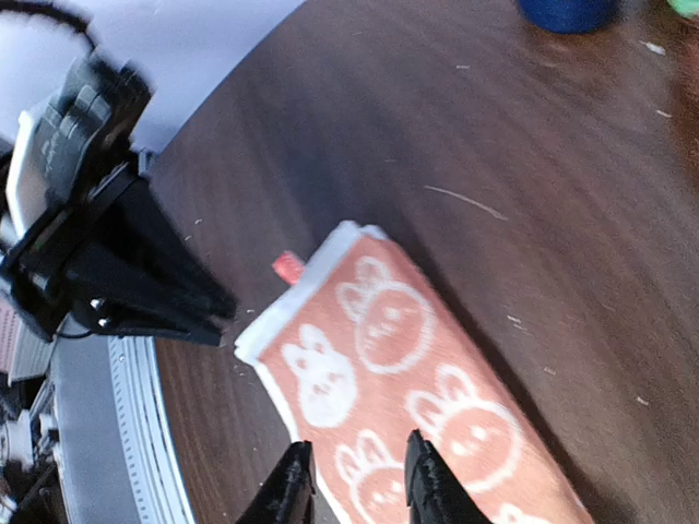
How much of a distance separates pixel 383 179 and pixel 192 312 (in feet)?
0.500

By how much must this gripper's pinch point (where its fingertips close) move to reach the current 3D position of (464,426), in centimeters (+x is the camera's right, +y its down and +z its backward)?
(5.3, 2.9, -7.6)

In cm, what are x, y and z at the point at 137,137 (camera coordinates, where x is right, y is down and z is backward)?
(-36.2, -20.4, -52.0)

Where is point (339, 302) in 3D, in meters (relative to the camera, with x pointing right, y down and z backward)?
(-0.010, 0.027, -0.227)

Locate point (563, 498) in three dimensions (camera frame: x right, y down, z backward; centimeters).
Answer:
(9.8, 11.2, -13.0)

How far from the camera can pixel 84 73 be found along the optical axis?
3.34 inches

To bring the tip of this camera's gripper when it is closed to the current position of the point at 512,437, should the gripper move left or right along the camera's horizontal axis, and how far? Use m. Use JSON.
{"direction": "right", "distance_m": 0.075}

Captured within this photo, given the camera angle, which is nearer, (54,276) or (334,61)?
(54,276)

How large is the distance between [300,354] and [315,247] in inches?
3.10

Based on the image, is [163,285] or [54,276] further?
[163,285]

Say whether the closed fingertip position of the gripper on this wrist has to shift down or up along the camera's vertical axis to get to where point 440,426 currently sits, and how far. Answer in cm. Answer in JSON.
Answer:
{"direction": "down", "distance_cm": 3.1}

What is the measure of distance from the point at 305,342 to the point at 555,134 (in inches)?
7.98

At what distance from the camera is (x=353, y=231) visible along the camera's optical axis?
0.234 meters

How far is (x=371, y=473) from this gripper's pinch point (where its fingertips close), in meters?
0.118

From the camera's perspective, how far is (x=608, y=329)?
152mm

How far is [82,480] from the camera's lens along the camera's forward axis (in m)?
0.446

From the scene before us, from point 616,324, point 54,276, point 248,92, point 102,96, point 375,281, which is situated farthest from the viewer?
point 248,92

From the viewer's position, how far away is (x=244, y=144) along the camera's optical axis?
1.173ft

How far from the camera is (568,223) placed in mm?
176

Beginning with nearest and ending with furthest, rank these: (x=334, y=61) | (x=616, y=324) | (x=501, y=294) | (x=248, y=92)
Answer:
(x=616, y=324) → (x=501, y=294) → (x=334, y=61) → (x=248, y=92)

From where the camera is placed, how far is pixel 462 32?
0.244 m

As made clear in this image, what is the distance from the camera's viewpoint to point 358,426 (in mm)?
201

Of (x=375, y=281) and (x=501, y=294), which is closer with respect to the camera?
(x=501, y=294)

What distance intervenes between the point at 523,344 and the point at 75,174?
21.4cm

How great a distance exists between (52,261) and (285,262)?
5.97 inches

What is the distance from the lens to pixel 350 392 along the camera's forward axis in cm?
21.0

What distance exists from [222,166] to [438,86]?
0.240 metres
